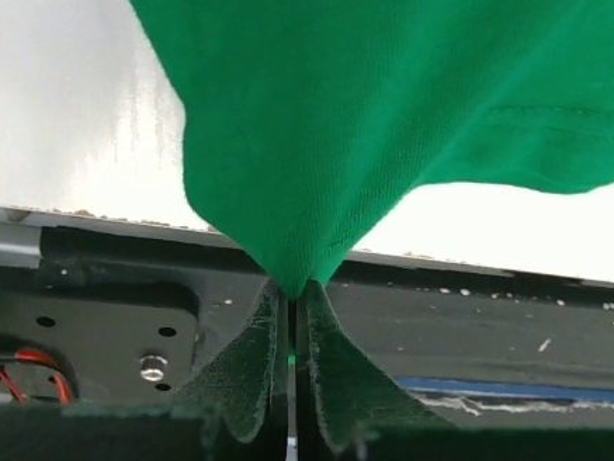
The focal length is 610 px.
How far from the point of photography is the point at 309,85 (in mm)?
138

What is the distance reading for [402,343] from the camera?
23.8 cm

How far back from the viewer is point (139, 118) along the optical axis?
0.15m

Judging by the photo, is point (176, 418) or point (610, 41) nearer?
point (176, 418)

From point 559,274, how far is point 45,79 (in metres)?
0.18

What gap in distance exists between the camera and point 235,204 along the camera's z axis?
15.6 centimetres

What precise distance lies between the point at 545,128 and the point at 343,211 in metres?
0.06

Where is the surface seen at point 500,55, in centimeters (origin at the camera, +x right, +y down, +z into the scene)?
(4.4, -4.0, 13.8)

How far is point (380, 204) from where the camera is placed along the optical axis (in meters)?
0.15

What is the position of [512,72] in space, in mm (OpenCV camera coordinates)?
(48, -37, 143)

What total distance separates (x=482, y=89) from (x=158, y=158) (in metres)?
0.09

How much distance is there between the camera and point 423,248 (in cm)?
19.7

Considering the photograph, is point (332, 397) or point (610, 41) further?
point (610, 41)

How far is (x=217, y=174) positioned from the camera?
15.6 cm

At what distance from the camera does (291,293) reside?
132mm

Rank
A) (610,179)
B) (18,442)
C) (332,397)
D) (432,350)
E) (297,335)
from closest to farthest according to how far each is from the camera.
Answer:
(18,442) → (332,397) → (297,335) → (610,179) → (432,350)

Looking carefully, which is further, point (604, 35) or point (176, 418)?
point (604, 35)

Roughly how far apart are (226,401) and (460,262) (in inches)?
5.59

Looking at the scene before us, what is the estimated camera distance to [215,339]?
0.23 metres

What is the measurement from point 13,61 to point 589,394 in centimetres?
26.4

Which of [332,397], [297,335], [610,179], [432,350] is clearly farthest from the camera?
[432,350]

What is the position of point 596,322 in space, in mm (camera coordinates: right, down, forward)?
(111, 35, 234)
